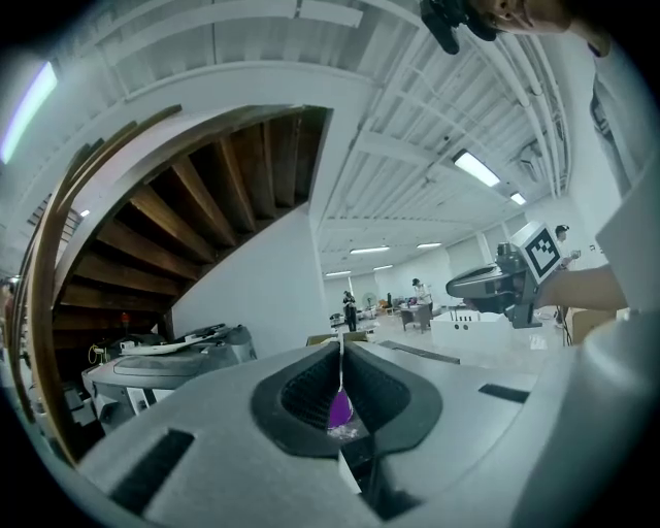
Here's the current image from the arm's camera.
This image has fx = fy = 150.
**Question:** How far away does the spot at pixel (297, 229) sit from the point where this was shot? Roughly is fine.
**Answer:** about 6 ft

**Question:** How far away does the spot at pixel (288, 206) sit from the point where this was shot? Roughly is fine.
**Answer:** about 6 ft

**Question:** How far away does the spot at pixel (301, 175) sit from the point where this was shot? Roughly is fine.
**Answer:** about 5 ft

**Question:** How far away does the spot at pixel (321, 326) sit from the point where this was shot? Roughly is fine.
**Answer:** about 6 ft

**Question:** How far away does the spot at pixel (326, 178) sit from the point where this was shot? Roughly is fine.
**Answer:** about 5 ft

